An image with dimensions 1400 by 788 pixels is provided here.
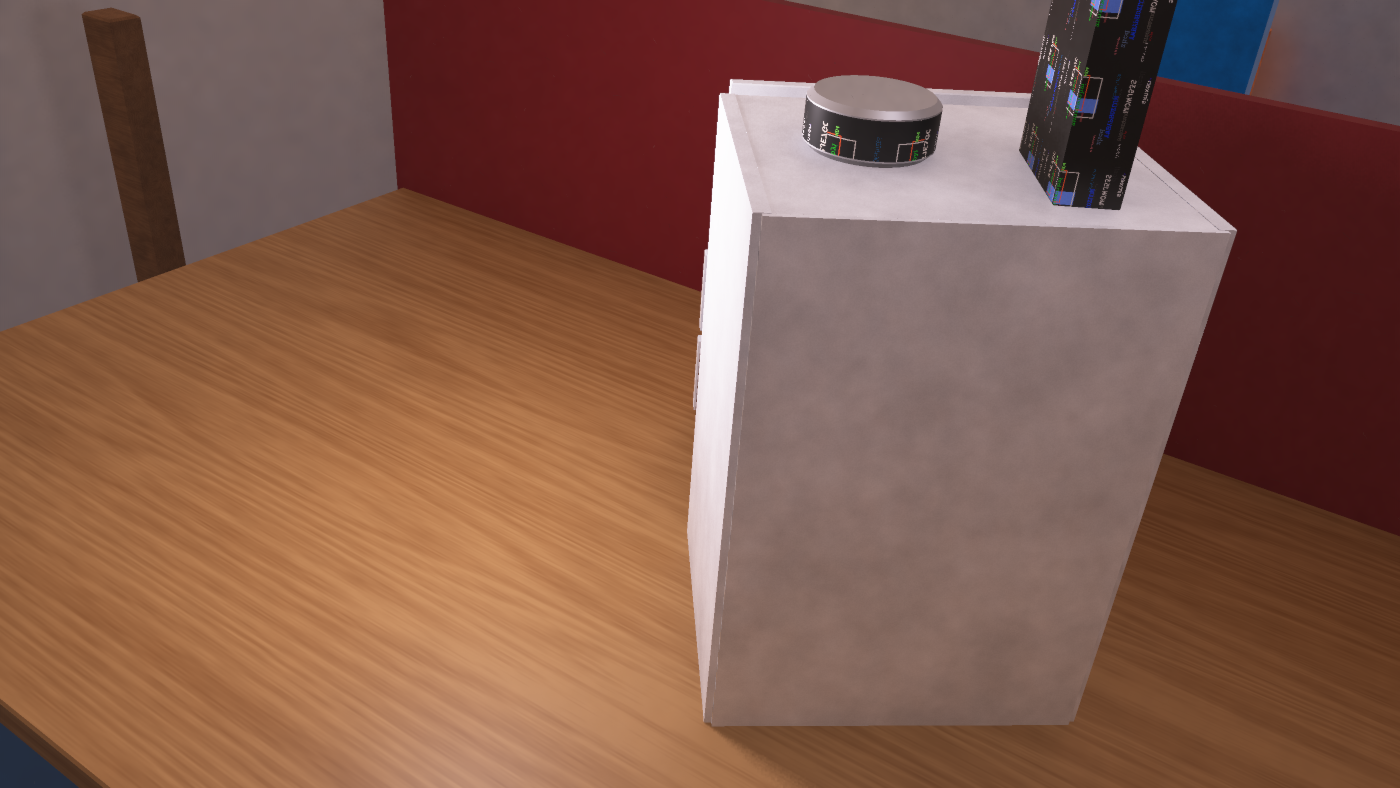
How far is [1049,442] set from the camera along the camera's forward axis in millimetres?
703

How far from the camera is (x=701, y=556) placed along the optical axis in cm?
86.3

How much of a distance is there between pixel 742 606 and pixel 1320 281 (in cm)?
64.0

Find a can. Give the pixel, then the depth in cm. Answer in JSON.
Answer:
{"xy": [871, 121], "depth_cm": 67.3}

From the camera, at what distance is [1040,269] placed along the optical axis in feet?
2.099

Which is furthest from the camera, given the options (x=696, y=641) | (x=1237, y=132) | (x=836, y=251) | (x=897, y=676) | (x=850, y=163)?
(x=1237, y=132)

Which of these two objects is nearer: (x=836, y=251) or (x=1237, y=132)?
(x=836, y=251)

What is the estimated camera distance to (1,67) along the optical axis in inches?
95.83

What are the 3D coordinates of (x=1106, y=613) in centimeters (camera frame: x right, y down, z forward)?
(28.2, 15.2, 78.6)

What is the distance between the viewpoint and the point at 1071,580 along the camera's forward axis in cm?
76.3

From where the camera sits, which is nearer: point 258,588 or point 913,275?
point 913,275

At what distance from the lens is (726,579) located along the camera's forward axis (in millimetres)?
743

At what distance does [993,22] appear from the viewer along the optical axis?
3853mm

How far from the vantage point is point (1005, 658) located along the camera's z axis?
79.7 cm

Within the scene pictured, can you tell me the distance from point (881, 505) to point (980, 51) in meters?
0.582

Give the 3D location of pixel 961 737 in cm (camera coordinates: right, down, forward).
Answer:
(18.9, 24.9, 82.0)

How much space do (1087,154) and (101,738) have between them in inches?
29.04

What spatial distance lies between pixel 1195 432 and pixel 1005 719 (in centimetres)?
46.0
